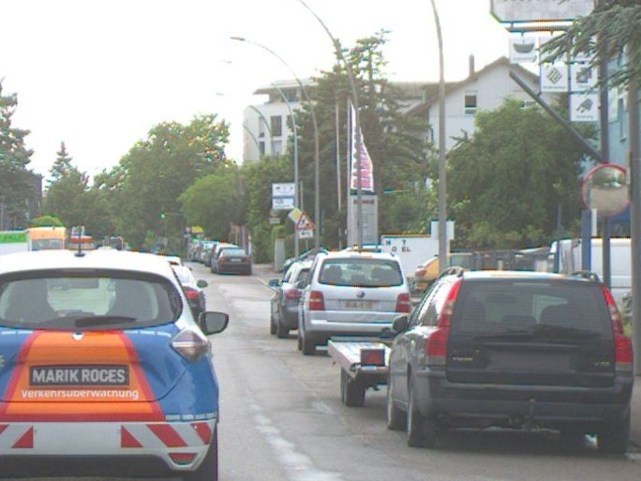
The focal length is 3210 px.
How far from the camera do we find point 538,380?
83.4ft

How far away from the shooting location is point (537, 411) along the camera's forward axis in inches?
999

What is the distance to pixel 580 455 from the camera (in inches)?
1030

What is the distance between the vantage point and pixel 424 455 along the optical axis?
25563 mm

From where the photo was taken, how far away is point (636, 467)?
24951 mm

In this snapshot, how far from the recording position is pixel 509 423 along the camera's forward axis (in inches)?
1014

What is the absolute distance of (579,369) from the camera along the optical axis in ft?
83.1
